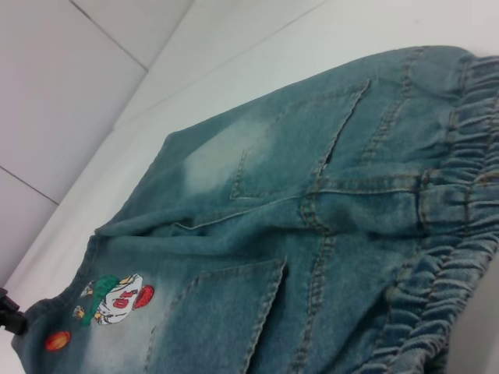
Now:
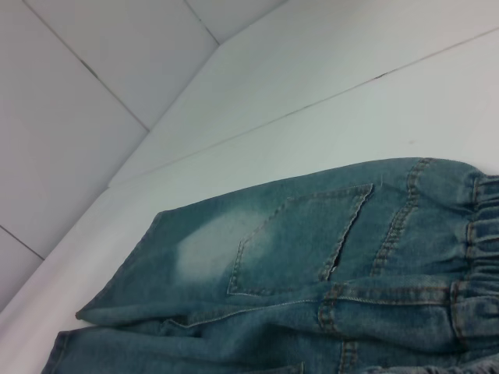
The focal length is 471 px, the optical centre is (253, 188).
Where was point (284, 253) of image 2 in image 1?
[283, 156]
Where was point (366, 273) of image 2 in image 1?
[357, 163]
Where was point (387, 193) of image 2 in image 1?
[383, 87]
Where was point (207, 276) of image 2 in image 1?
[212, 186]
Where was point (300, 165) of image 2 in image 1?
[301, 73]
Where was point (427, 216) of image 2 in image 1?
[418, 104]
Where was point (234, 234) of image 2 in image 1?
[237, 145]
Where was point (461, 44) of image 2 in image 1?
out of view
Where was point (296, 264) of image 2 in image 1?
[293, 164]
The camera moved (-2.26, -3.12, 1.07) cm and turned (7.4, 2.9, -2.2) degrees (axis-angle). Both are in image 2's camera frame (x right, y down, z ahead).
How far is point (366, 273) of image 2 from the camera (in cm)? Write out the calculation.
In image 1: (357, 163)
Lens distortion: small
Corrected for the turn = (357, 163) rotated by (-7.4, -2.9, 2.2) degrees = (332, 227)
Disparity in y = 227 - 273 = -46 px
Pixels from centre = 227 - 188 = 39 px
Depth = (focal length * move down - pixels from centre * move ahead) / disparity = (471 * (-3.12) - 39 * 1.07) / (-46) = (-1469.52 - 41.73) / (-46) = -1511.25 / (-46) = 32.9 cm
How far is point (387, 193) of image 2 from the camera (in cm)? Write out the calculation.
In image 1: (383, 87)
Lens distortion: small
Corrected for the turn = (383, 87) rotated by (-7.4, -2.9, 2.2) degrees = (358, 155)
Disparity in y = 155 - 193 = -38 px
Pixels from centre = 155 - 188 = -33 px
Depth = (focal length * move down - pixels from centre * move ahead) / disparity = (471 * (-3.12) - (-33) * 1.07) / (-38) = (-1469.52 - (-35.31)) / (-38) = -1434.21 / (-38) = 37.7 cm
